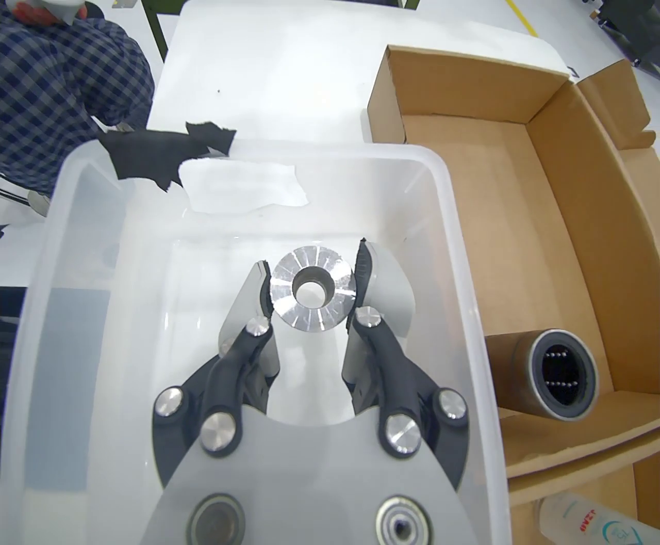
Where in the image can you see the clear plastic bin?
[443,175]

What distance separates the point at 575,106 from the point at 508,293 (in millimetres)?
213

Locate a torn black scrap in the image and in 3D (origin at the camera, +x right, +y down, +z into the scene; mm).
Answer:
(149, 151), at (-89, -57, 123)

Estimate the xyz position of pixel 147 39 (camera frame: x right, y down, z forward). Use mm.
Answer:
(-828, -1055, 1075)

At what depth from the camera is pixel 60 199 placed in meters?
0.11

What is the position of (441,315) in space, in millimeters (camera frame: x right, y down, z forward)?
(63, 28, 128)

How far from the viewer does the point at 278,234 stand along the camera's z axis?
211 mm

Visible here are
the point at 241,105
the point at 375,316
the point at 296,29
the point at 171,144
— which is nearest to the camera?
the point at 375,316

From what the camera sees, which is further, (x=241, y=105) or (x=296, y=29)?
(x=296, y=29)

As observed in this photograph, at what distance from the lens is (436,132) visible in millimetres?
265

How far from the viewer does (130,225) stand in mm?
162

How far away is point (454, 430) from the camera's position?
0.06 m

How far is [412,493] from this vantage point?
0.05 meters

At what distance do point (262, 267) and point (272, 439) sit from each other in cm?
7.2

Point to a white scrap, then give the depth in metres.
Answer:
[243, 189], 0.153 metres

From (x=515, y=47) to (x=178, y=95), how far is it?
490mm

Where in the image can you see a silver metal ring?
(313,294)

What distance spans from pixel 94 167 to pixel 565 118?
1.344 feet

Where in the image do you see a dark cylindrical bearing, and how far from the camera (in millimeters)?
(561, 369), 140 millimeters

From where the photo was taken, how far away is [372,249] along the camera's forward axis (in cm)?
11.5

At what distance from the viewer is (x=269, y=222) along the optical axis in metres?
0.19
